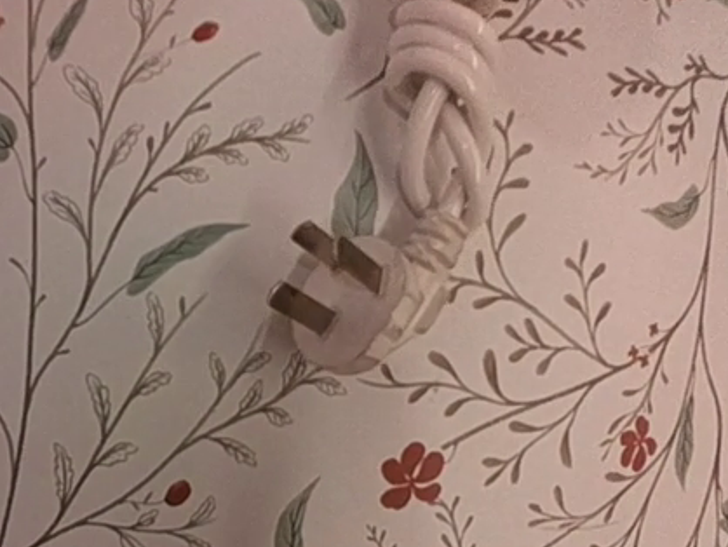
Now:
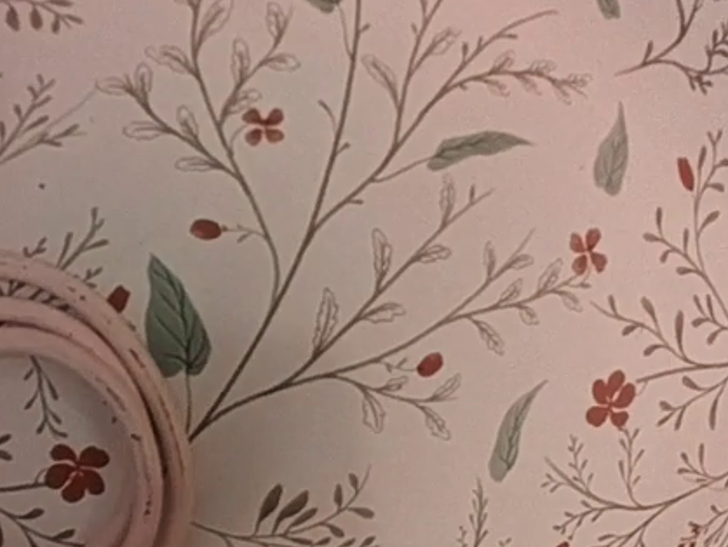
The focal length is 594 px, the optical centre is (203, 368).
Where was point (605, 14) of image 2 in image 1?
[325, 30]
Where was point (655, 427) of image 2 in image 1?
[483, 488]
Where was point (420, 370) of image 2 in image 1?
[168, 500]
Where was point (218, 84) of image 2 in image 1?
out of view
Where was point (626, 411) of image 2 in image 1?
[436, 483]
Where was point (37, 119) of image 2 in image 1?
out of view
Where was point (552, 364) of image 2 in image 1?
[322, 459]
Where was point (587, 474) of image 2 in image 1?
out of view
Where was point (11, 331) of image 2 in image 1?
out of view
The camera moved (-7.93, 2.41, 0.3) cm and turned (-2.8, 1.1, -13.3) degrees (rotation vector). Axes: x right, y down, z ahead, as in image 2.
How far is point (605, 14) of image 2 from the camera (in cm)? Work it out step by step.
Same point in image 1: (325, 30)
Lens distortion: too large to triangulate
Depth by eye: about 14.1 cm
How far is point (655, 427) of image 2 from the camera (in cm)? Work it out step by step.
Same point in image 1: (483, 488)
Lens distortion: too large to triangulate
Depth by eye: about 15.4 cm
